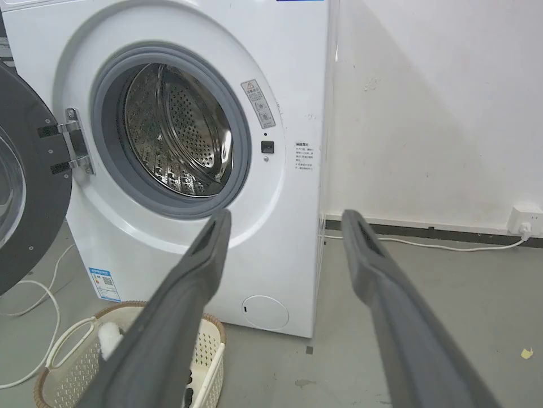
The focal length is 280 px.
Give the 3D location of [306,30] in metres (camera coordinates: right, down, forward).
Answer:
(0.049, -0.244, 0.380)

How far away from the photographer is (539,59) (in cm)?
71.9

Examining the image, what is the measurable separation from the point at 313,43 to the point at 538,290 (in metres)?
0.959

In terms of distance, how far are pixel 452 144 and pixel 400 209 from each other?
0.277m

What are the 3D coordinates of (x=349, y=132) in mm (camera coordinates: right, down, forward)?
(265, -244, 933)

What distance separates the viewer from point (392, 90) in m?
0.848

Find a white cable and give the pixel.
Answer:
(52,297)

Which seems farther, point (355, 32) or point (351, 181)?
point (351, 181)

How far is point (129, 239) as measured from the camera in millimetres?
645

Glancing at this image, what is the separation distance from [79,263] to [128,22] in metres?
0.859

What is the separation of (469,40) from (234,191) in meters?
0.794

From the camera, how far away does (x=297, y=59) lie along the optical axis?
39.9 centimetres

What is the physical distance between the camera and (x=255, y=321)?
66.8 cm

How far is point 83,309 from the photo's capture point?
0.789m

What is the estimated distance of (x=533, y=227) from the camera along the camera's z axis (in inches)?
35.10

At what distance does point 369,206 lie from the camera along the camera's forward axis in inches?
40.64

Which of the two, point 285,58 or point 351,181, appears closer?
point 285,58

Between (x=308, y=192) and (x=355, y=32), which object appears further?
(x=355, y=32)
